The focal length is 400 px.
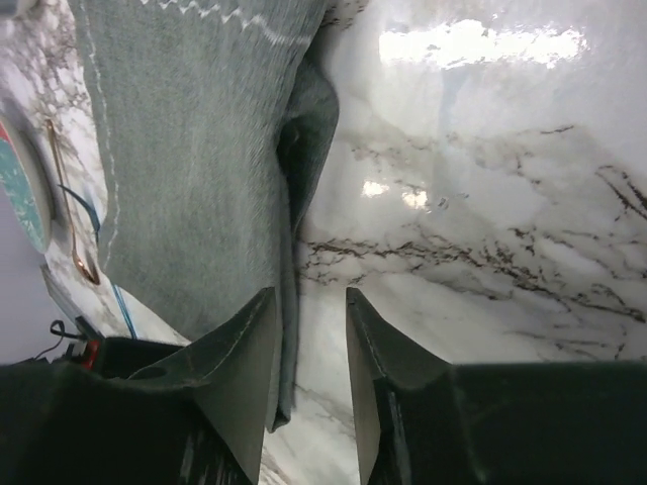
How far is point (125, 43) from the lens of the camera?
259 mm

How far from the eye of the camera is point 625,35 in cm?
9.5

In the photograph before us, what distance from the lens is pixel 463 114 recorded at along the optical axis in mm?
127

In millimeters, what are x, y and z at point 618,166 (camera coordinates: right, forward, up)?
(77, 104, 21)

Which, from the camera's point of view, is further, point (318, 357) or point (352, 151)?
point (318, 357)

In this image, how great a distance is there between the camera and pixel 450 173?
0.447 ft

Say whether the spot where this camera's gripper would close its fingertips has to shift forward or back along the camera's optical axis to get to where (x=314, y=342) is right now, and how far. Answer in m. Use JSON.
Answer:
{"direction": "forward", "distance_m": 0.074}

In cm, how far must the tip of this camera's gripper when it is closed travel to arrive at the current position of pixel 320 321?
6.8

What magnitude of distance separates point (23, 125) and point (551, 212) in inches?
24.76

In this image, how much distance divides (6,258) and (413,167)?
2.844 feet

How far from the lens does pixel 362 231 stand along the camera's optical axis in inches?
6.79

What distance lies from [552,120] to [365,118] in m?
0.07

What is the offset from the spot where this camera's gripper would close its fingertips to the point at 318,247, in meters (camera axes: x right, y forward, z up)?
(0.002, 0.046, 0.018)

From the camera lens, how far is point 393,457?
0.06m

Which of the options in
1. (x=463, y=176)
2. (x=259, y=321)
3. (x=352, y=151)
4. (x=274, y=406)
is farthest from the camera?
(x=274, y=406)

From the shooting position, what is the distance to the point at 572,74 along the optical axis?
0.10 meters

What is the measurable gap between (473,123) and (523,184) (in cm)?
2.5

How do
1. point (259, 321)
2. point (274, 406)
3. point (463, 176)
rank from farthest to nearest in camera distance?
point (274, 406) → point (463, 176) → point (259, 321)

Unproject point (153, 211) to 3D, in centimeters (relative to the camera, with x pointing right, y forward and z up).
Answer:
(-13.2, 30.2, 2.5)

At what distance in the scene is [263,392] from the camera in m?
0.12

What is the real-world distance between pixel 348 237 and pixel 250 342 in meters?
0.09

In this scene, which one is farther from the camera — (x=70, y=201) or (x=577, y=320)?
(x=70, y=201)

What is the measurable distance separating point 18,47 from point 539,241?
541mm

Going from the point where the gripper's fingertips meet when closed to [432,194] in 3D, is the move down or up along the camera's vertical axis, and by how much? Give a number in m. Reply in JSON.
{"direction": "up", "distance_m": 0.038}

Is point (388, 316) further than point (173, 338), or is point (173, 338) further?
point (173, 338)

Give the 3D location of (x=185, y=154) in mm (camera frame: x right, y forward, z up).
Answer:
(-87, 245, 56)

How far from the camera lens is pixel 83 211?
454 millimetres
